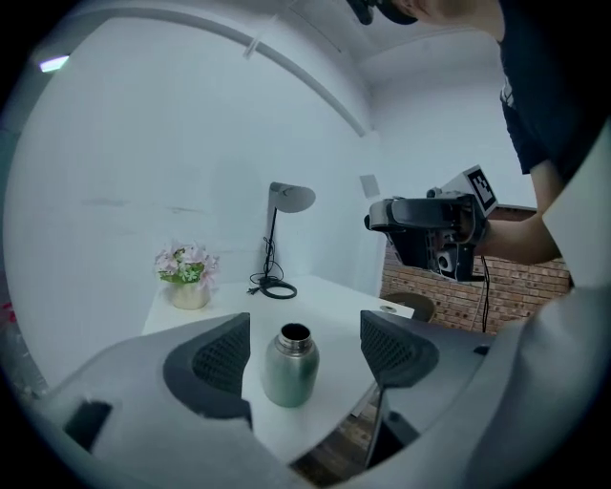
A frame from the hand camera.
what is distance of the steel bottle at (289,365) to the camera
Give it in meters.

Roughly 0.140 m

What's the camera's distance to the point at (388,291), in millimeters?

Roughly 1291 mm

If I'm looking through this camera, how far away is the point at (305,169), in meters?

Roughly 0.823 m

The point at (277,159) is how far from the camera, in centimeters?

Roughly 69.0 cm

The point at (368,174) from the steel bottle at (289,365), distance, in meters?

Roughly 1.567 m

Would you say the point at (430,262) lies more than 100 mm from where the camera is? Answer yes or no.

Yes

